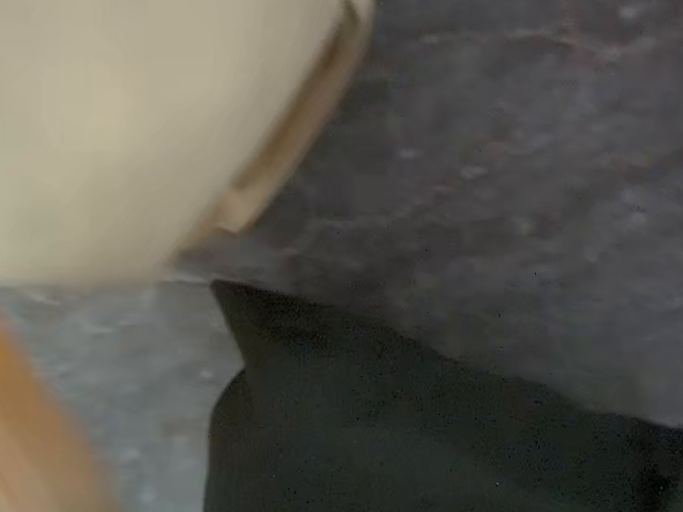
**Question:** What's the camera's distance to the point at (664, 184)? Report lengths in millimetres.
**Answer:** 83 mm

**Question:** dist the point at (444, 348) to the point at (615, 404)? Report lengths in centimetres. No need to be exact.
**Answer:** 3 cm

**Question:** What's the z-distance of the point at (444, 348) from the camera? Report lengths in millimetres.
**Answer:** 97 mm

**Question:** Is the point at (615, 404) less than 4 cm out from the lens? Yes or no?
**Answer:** No

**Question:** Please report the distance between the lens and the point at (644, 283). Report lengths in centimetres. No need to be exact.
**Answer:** 9 cm

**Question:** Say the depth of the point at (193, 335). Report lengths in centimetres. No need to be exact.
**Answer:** 11 cm

